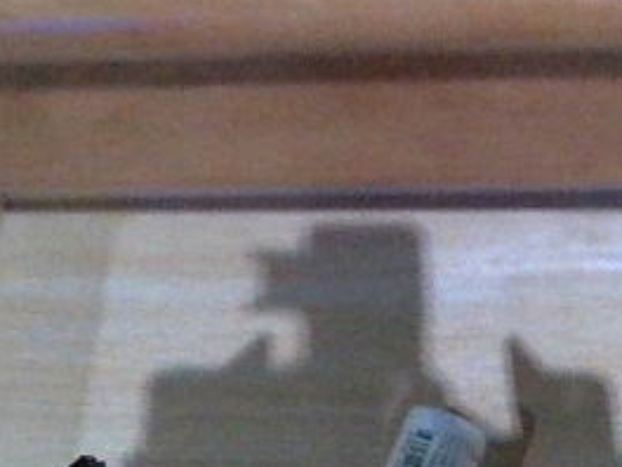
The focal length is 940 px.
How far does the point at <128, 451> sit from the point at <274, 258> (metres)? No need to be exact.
0.09 m
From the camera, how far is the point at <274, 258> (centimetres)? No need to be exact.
37 cm
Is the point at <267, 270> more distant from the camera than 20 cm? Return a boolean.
true
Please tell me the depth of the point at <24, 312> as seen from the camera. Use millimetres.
376 mm
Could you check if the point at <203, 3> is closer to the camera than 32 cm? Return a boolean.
true
